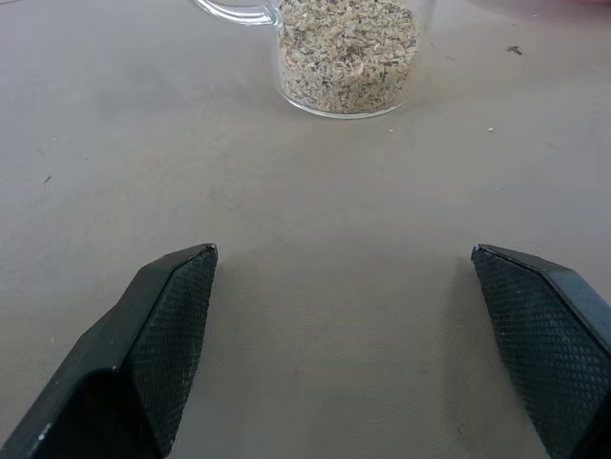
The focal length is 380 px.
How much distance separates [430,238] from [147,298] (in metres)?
0.078

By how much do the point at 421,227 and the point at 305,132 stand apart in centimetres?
5.7

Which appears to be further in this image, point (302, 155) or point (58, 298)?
point (302, 155)

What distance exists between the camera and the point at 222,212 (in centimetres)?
11.7

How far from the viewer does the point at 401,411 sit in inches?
3.26

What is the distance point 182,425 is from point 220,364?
0.015 meters

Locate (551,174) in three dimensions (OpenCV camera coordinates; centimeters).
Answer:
(8.1, -1.9, 12.3)

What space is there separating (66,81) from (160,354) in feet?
0.504

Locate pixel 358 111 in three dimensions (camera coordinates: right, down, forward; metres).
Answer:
(0.020, -0.046, 0.143)

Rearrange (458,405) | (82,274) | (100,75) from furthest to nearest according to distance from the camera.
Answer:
(100,75) > (82,274) > (458,405)

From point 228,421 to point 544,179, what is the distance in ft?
0.389

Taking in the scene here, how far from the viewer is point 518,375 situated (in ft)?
0.255

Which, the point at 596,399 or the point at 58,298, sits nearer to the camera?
the point at 596,399

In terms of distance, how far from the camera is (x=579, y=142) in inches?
5.22

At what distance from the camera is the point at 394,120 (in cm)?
14.4

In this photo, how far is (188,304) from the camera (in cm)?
8.3

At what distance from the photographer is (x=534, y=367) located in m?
0.073

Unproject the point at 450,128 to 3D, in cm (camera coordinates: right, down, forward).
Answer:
(5.4, -3.9, 14.0)

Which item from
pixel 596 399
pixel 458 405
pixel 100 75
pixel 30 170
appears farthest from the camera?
pixel 100 75

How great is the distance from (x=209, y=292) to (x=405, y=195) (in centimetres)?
6.6

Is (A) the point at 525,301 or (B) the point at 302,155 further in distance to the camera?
(B) the point at 302,155

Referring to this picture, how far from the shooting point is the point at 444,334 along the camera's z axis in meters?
0.094

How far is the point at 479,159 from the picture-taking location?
0.129 meters
